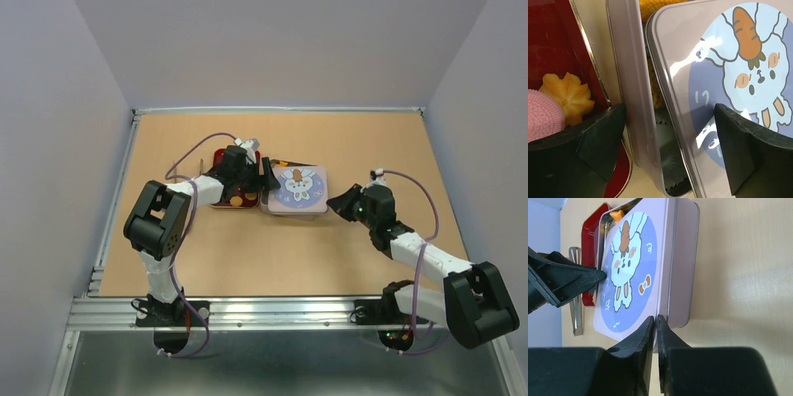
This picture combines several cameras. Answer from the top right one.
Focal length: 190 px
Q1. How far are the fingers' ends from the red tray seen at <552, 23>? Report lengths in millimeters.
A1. 105 mm.

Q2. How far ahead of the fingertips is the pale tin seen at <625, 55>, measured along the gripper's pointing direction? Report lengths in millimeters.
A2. 25 mm.

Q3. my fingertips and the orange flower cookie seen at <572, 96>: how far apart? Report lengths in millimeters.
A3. 70 mm.

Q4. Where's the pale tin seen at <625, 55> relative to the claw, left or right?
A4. Left.

